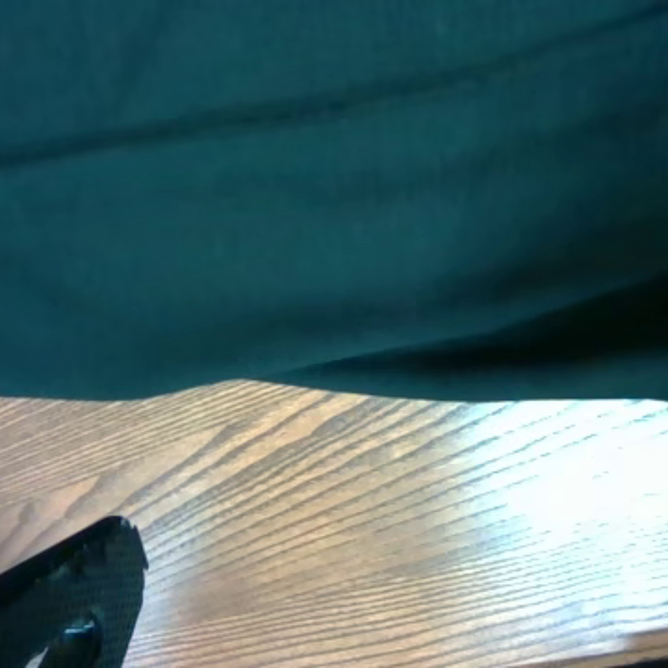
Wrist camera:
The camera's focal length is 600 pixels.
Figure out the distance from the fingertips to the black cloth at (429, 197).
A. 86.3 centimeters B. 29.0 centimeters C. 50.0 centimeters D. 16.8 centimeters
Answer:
D
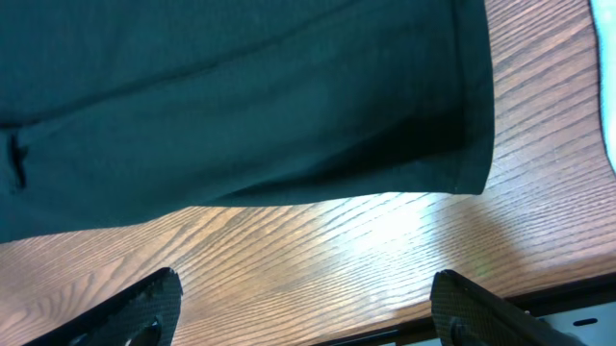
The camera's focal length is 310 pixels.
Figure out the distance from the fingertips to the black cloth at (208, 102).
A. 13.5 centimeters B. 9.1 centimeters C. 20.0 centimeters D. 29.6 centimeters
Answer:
C
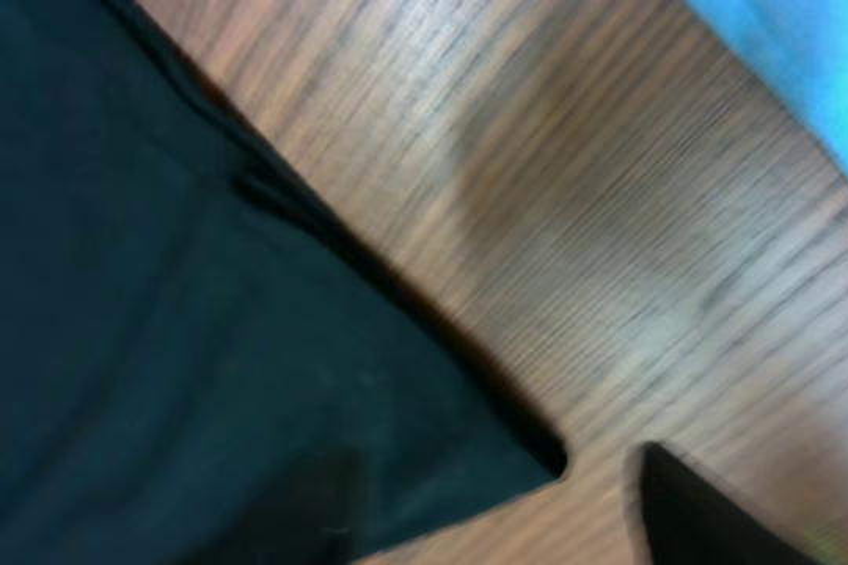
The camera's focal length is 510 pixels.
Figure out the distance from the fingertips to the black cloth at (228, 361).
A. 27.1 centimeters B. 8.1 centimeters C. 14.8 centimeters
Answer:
C
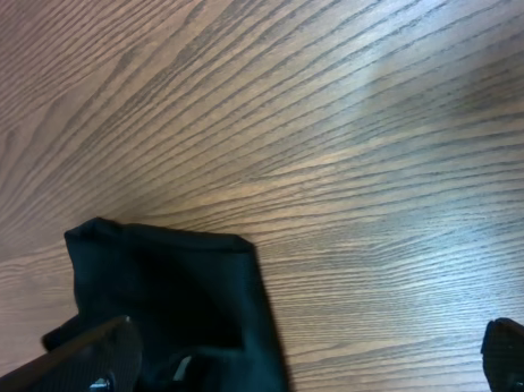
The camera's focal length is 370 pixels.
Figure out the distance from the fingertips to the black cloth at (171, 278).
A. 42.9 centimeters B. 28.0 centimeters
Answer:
B
